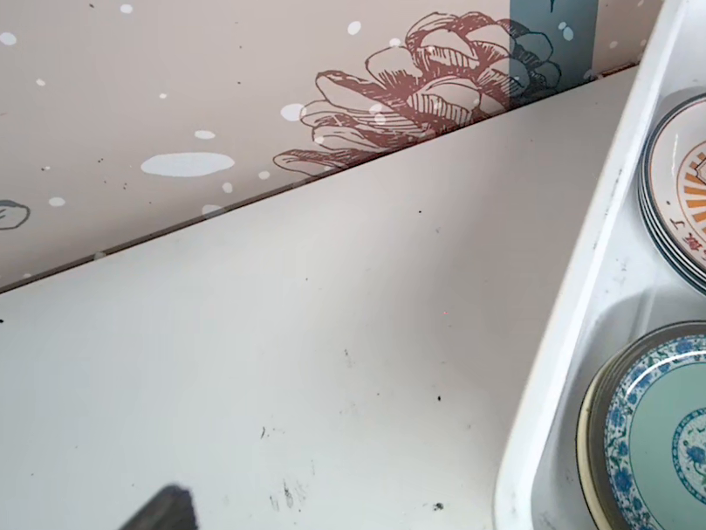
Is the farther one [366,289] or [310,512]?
[366,289]

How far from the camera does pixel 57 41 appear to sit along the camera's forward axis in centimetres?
37.4

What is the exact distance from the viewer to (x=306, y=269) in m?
0.483

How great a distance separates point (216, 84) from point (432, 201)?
18.7 cm

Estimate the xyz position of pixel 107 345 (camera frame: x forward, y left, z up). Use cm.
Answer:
(48.6, 17.6, -5.1)

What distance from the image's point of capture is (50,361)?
0.488 metres

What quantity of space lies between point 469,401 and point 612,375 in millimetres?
99

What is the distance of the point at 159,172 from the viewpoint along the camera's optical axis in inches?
19.11

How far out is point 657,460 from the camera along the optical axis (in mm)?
361

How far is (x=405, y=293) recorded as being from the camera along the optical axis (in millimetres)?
459

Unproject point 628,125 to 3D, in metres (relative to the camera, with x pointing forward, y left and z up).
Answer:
(0.317, -0.161, 0.076)

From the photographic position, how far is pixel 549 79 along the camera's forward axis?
51.7 centimetres

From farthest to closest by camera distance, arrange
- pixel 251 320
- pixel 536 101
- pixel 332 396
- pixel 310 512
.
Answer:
pixel 536 101 > pixel 251 320 > pixel 332 396 > pixel 310 512

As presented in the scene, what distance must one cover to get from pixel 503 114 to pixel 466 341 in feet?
0.716

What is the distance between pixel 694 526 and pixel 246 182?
1.310 ft

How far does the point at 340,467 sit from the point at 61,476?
18.6cm

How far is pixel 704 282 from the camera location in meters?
0.389

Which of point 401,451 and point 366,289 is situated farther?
point 366,289

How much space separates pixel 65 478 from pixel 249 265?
0.173 meters

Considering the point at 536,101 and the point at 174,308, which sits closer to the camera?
the point at 174,308

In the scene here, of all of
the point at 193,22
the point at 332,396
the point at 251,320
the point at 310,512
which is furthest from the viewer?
the point at 251,320

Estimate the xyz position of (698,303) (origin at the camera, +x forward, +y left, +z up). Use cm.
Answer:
(41.1, -25.7, -2.7)

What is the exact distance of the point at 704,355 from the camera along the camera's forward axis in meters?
0.369
